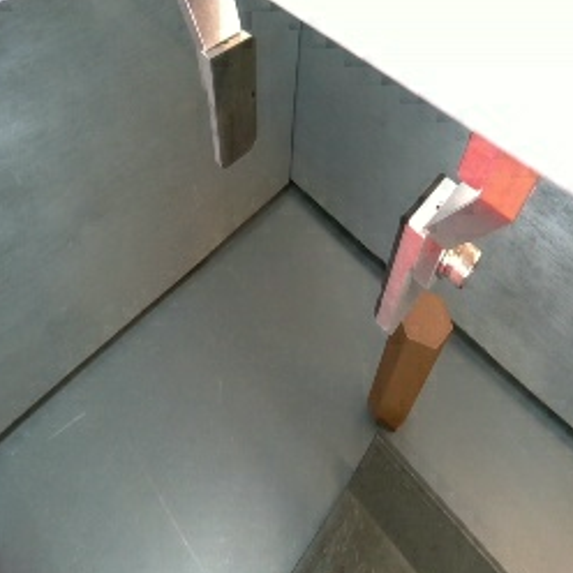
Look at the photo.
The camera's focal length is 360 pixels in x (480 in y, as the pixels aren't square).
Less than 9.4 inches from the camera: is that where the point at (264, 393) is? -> no
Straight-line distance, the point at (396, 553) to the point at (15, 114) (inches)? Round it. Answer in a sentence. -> Between the point at (396, 553) and the point at (15, 114), the distance is 15 inches.
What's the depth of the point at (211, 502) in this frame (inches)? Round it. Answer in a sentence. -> The picture puts the point at (211, 502) at a depth of 10 inches.
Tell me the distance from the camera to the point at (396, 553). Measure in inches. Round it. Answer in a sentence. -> The point at (396, 553) appears at a camera distance of 10 inches.
